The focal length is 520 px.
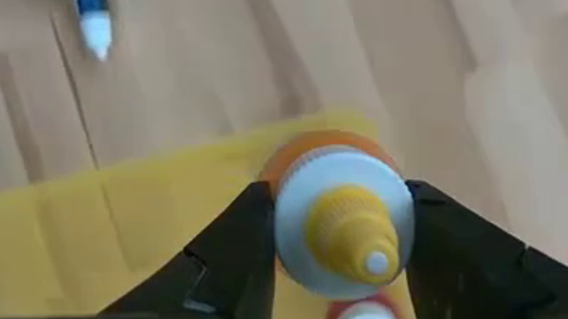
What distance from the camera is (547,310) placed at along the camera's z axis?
0.061m

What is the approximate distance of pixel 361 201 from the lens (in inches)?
3.66

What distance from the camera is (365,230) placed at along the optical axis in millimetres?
87

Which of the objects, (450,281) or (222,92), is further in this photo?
(222,92)

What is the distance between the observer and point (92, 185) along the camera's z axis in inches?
12.62

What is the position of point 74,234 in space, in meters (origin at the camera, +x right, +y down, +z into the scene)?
(-0.126, 0.045, 0.323)

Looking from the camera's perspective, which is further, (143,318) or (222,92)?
(222,92)

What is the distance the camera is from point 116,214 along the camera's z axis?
0.319m

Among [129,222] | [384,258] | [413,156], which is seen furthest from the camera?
[129,222]

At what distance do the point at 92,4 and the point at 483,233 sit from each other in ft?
0.916

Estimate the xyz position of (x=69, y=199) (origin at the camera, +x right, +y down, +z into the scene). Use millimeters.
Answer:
(-130, 24, 322)

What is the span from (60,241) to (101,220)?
1.15 inches

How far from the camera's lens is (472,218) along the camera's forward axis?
0.291 ft

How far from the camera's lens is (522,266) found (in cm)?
7.1

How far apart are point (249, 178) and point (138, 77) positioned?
91mm

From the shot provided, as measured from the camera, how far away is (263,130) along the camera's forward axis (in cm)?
30.8

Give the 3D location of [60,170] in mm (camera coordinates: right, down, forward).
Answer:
(-136, 6, 323)

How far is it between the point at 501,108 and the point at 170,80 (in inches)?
7.61

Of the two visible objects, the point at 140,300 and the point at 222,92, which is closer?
the point at 140,300

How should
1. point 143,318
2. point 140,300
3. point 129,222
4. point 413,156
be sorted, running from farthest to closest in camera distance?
point 129,222, point 413,156, point 140,300, point 143,318

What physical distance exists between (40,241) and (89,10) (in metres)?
0.142

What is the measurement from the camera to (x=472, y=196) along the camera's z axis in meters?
0.295

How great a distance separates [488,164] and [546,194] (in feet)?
0.118
